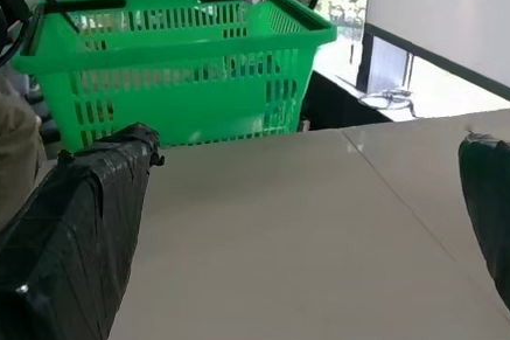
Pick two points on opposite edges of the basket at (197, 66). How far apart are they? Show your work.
Real size ≈ 34.0 cm
Edge pixels: (36, 76), (313, 59)
Apparent size = √((313 − 36)² + (76 − 59)²) = 278 px
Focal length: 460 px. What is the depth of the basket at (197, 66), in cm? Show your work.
Depth = focal length × real size ÷ apparent size = 460 × 34.0 ÷ 278 = 56.3 cm
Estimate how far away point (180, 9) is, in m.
0.783
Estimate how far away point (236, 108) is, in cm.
62.0
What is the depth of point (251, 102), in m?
0.621
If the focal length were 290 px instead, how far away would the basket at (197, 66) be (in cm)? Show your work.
Depth = focal length × real size ÷ apparent size = 290 × 34.0 ÷ 278 = 35.5 cm
